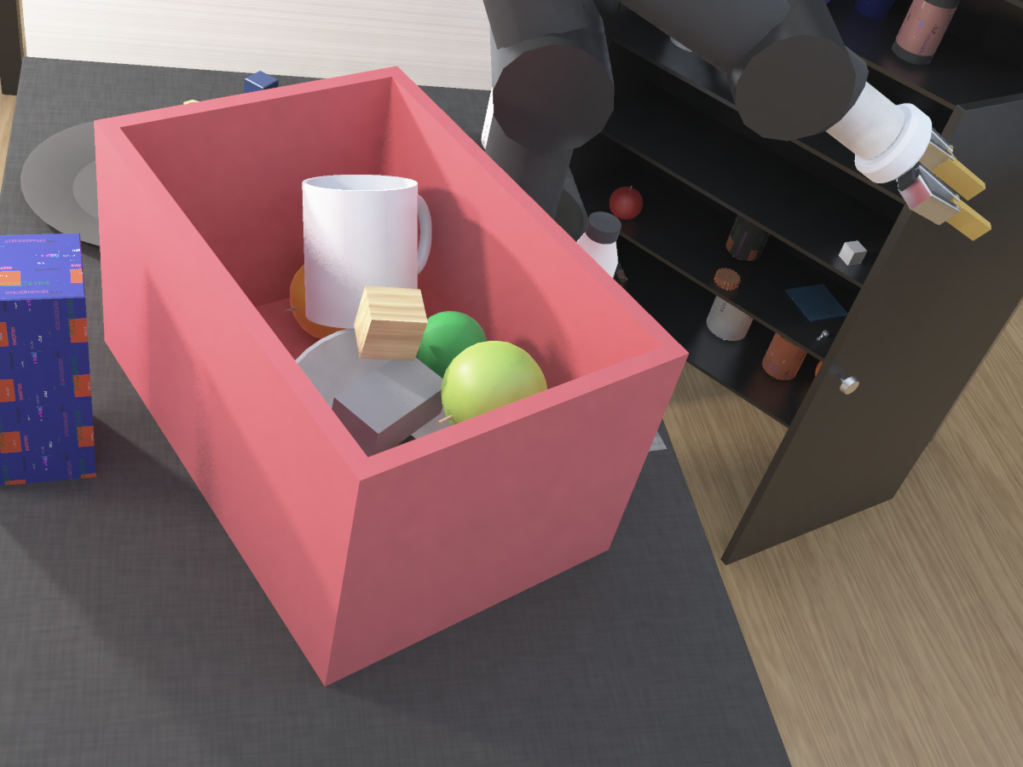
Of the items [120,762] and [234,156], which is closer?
[120,762]

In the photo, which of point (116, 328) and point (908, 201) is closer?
point (116, 328)

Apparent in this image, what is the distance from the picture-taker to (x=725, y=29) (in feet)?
3.51

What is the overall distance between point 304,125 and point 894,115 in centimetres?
57.1

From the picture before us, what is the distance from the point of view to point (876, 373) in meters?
1.74

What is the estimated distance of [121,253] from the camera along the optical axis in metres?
0.92

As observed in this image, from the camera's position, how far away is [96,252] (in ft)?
3.63

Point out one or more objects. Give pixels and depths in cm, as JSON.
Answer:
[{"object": "block", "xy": [390, 404], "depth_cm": 84.2}]

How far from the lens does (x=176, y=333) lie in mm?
871

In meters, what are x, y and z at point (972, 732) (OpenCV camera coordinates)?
(0.696, 0.527, 1.826)

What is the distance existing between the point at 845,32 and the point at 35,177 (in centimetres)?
124.9

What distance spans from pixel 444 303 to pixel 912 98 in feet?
4.23

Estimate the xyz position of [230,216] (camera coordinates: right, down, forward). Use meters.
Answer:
(-0.232, -0.138, 1.000)

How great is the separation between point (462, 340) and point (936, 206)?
1.817 ft

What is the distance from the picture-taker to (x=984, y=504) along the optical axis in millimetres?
2188

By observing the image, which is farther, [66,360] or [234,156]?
[234,156]

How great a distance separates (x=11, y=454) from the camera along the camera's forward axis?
0.88 metres

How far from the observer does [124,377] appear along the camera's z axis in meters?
1.00
